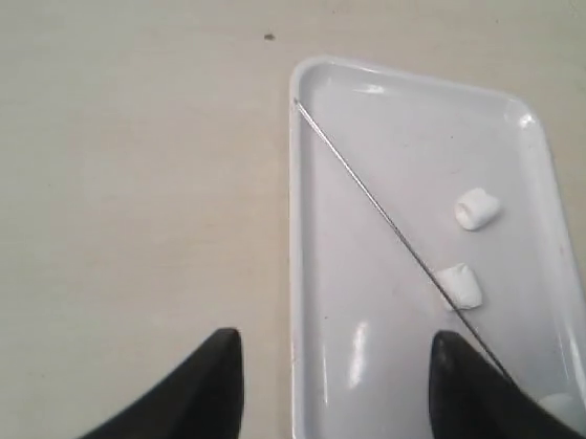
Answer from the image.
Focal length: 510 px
Along the approach axis only, how far from the fingertips to the metal skewer? No need to be exact.
21 cm
Estimate how far from the lens the white tray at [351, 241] is. No need to be exact.
31 cm
Relative to the gripper, how far over to the left or right is the white tray? No need to be exact.
right by 1 cm
